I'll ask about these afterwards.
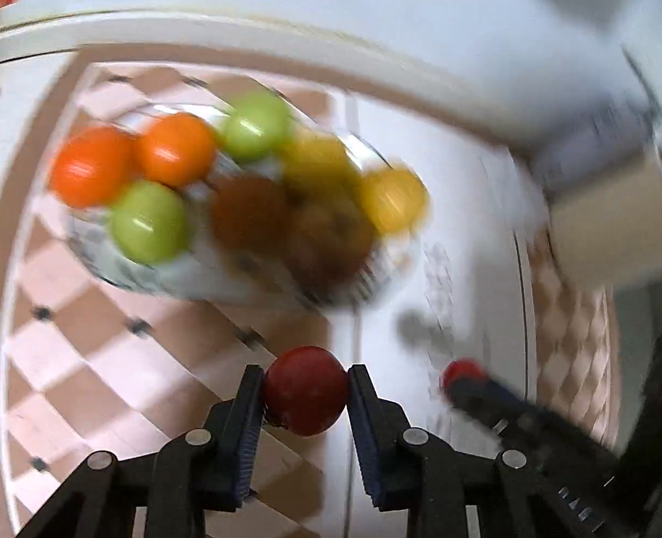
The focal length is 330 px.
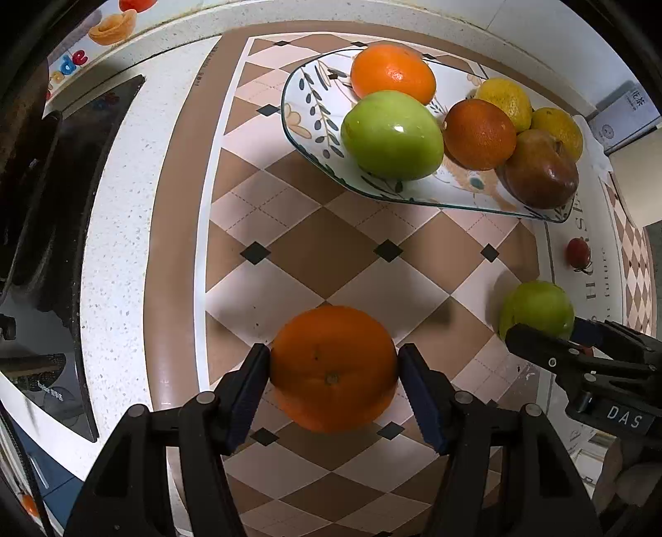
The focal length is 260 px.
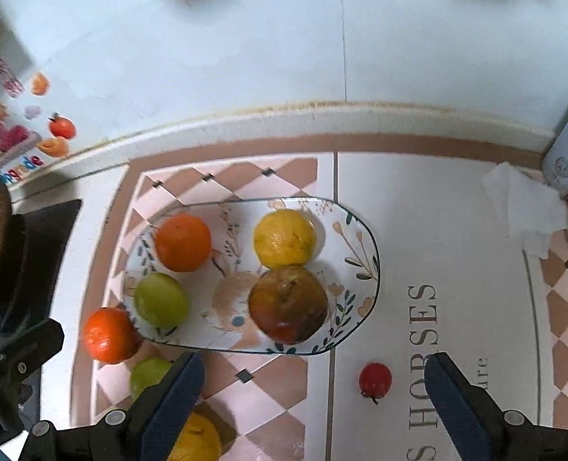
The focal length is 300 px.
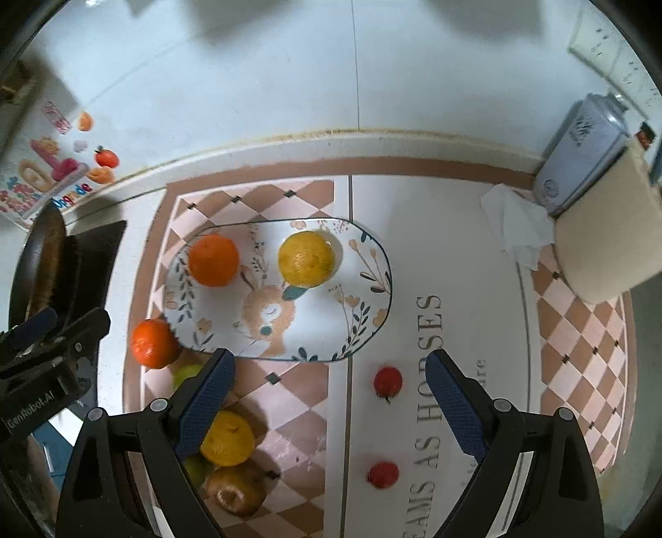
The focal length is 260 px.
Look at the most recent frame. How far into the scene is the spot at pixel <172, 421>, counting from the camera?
6.1 cm.
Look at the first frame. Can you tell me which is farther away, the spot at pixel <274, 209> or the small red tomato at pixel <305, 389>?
The spot at pixel <274, 209>.
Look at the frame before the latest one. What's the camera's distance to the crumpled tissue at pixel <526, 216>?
27.0 cm.
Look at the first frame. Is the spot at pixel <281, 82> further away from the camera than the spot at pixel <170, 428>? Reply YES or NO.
YES.
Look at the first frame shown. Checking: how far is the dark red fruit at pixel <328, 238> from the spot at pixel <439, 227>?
16.6 cm.
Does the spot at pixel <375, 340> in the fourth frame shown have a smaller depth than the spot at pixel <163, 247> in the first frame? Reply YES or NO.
NO.
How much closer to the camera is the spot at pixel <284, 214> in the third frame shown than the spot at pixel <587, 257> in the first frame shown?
7.8 cm.
